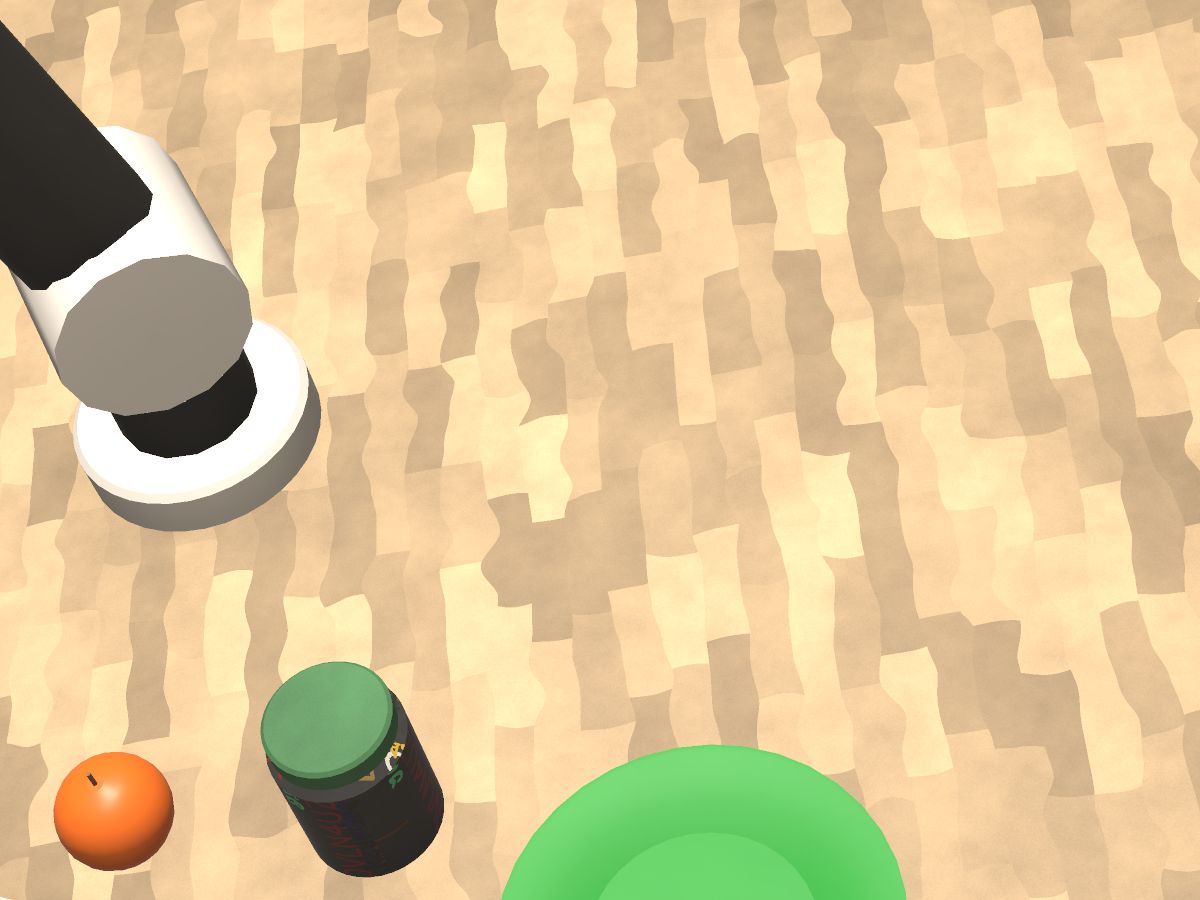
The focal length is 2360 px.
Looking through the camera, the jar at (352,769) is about one hundred thirteen centimetres away.
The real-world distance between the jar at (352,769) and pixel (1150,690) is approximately forty centimetres.
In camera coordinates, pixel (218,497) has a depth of one hundred thirty-four centimetres.
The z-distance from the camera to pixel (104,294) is one hundred twenty-two centimetres.
